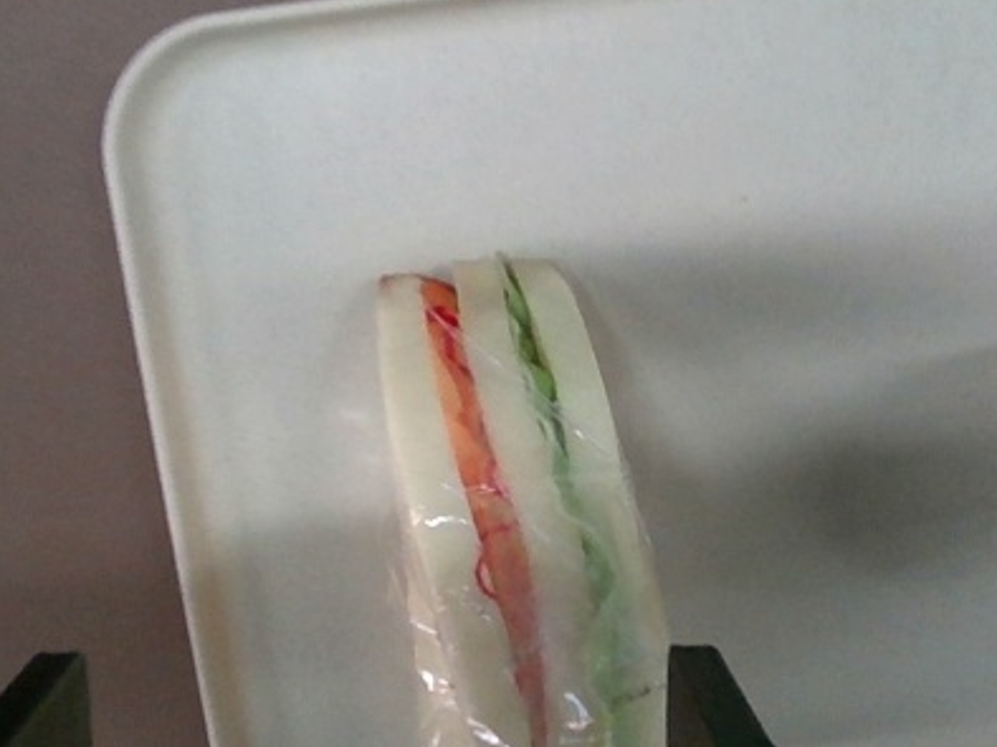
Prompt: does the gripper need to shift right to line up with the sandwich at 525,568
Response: Yes

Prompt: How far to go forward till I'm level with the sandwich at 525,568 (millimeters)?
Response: 27 mm

